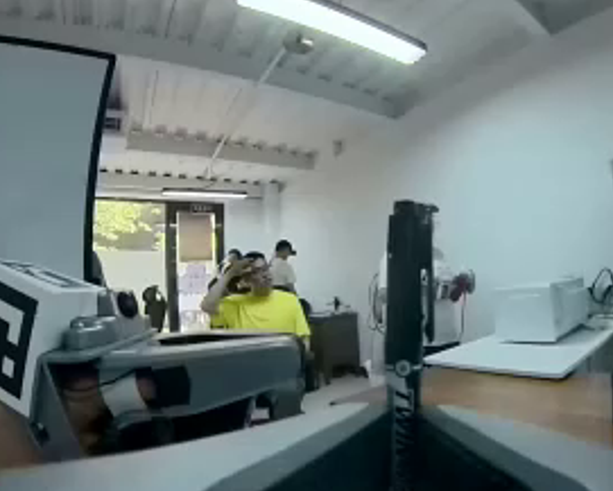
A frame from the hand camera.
Prompt: how much behind pixel (532, 216) is pixel (130, 55)
No need to be exact. Tell me briefly.
Response: Pixel (130, 55) is 1 foot farther back.

Prompt: How far is pixel (340, 315) from me, looking through this camera? No need to be exact. Tell me briefly.
Response: 13 feet or so.

Prompt: distance from camera to pixel (396, 26)? No need to be exact. Tell me briefly.
Response: 7 feet from the camera.

Prompt: What's the depth to pixel (326, 317)? No need to be exact. Tell me briefly.
Response: The depth is 12 feet.

Prompt: Tell me the distance from the viewpoint to pixel (505, 259). No need to be exact. Tell me briefly.
Response: Somewhere near 7 feet.

Prompt: What's the distance between pixel (505, 259) and pixel (130, 55)? No need to be exact. Tell me briefly.
Response: Roughly 10 feet.

Prompt: Quick one: pixel (611, 100) nearer the lens than the black marker at (408, 336)? Yes or no?
Response: No.

Prompt: Using depth, how far is the black marker at (408, 336) from pixel (340, 315)? No need to be exact. Tell me briefly.
Response: It's about 12 feet.

